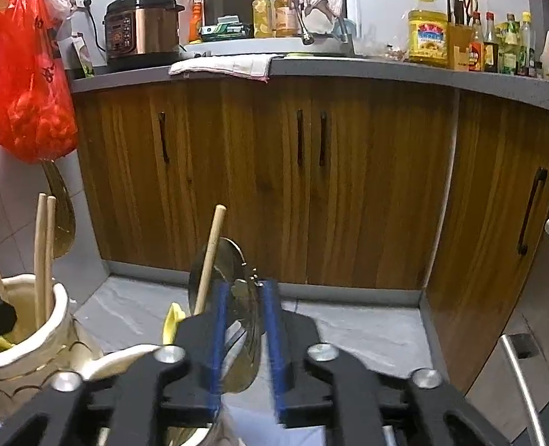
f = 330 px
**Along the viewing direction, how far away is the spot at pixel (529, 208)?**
43.4 cm, roughly.

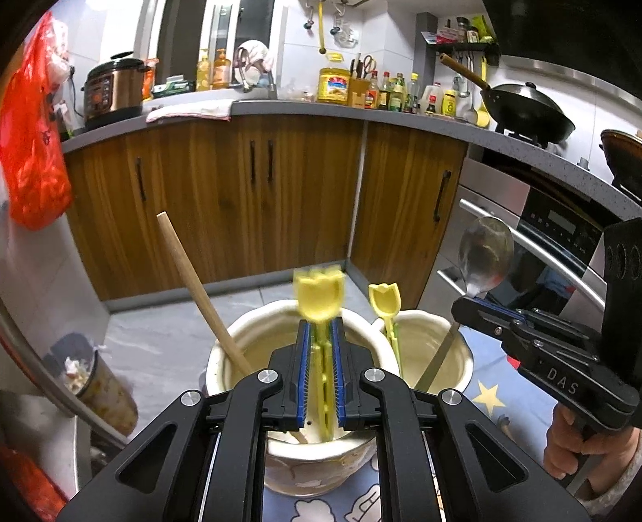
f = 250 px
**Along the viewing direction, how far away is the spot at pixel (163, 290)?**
92.2 cm, roughly.

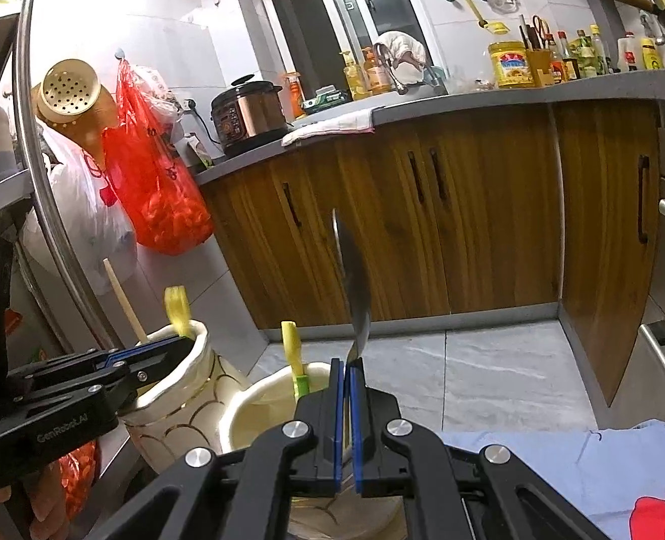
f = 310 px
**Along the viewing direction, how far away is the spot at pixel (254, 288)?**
122.4 cm, roughly.

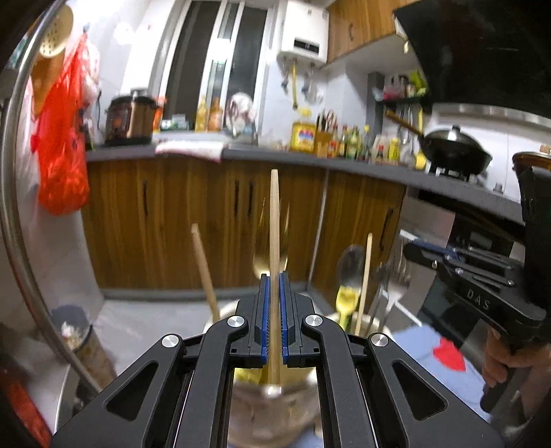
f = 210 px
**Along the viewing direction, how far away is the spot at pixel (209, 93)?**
129.5 cm, roughly.

